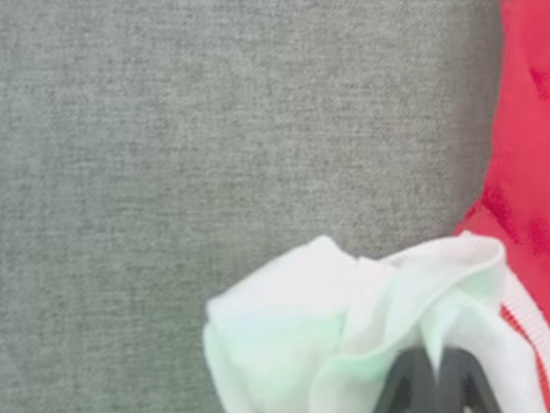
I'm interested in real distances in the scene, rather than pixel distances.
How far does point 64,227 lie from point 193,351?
0.126 feet

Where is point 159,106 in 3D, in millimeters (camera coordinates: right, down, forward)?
(-25, -22, 159)

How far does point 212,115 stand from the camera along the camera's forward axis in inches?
6.23

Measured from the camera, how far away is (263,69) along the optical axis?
16.2cm

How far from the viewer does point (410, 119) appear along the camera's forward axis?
157mm

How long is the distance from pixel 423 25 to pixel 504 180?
47mm

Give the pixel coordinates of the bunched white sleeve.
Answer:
(297, 356)

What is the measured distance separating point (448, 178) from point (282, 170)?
3.9cm

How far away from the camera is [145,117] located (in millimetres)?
159

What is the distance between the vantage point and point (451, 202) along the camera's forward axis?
15.0cm

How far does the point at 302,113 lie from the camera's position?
158mm

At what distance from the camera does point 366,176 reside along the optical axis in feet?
0.50

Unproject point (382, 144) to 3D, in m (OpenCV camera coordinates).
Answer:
(0.026, -0.015, 0.155)

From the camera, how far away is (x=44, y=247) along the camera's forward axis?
0.495ft
